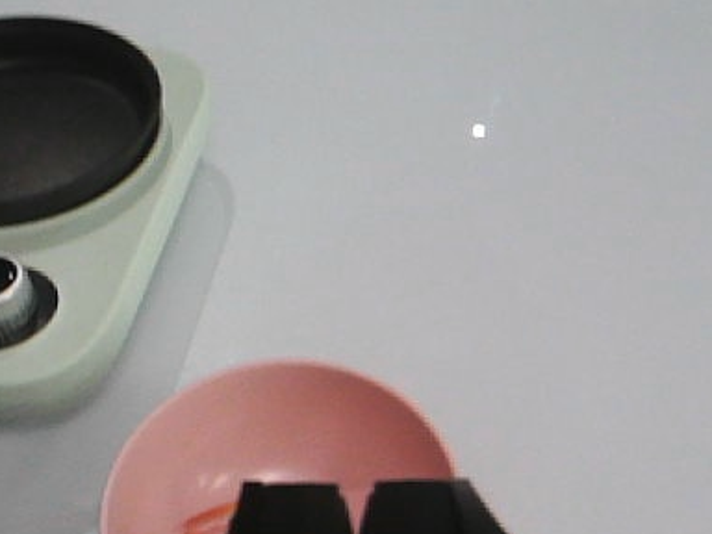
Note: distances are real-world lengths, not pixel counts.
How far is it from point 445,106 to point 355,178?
0.316 feet

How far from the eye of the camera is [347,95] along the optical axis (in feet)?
2.025

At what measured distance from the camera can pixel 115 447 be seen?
420mm

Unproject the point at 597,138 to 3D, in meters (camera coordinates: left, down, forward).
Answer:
(-0.155, -0.082, 0.594)

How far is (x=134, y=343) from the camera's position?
462 millimetres

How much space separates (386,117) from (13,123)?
0.759 ft

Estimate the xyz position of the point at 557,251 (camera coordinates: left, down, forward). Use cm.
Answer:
(-11.4, -0.9, 52.1)

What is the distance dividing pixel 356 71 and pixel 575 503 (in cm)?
34.7

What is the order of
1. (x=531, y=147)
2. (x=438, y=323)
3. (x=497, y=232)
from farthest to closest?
(x=531, y=147) > (x=497, y=232) > (x=438, y=323)

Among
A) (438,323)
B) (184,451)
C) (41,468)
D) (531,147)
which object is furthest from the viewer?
(531,147)

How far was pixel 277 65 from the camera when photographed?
0.638 metres

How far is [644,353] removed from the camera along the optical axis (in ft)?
1.546

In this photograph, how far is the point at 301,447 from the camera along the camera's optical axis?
1.288ft

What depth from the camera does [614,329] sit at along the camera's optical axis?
48.2 centimetres

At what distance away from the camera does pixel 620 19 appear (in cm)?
69.6

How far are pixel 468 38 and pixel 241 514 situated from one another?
60.8cm

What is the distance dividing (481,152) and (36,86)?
268 millimetres

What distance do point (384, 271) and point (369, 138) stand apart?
0.118 meters

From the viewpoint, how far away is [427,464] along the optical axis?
36.5 centimetres

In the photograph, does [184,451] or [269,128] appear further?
[269,128]

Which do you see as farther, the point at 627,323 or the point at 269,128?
the point at 269,128

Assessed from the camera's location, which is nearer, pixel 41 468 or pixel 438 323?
pixel 41 468

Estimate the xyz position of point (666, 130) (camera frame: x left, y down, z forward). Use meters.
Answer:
(-0.201, -0.088, 0.601)
